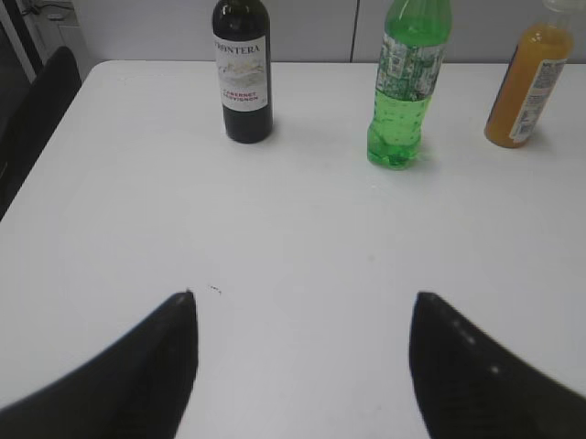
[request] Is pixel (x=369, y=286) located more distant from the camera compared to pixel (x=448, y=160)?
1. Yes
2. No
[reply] 2
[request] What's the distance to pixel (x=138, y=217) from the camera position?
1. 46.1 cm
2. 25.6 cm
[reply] 1
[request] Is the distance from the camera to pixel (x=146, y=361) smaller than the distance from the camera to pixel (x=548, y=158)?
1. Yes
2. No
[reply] 1
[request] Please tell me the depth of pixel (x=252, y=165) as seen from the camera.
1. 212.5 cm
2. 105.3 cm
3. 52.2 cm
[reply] 3
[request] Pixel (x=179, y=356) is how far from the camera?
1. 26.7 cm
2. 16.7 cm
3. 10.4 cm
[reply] 3
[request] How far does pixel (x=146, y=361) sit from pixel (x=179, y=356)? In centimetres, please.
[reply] 1.9 cm
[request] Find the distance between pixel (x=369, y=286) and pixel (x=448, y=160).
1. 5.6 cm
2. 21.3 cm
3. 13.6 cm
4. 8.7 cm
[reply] 2
